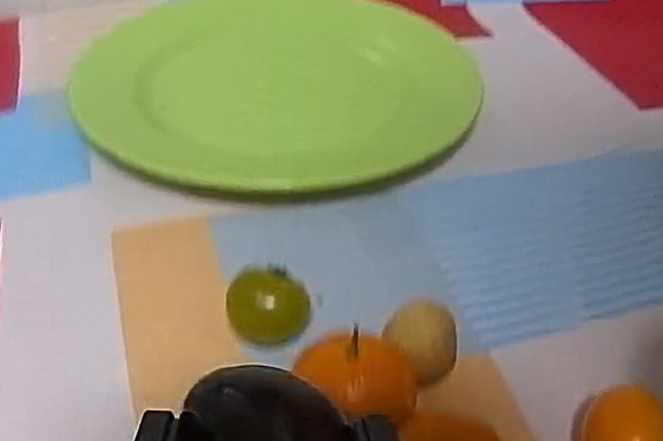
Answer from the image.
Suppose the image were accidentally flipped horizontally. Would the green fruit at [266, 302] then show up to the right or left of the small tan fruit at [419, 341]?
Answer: right
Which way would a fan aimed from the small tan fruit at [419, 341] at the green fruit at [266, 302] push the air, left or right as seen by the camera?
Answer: left
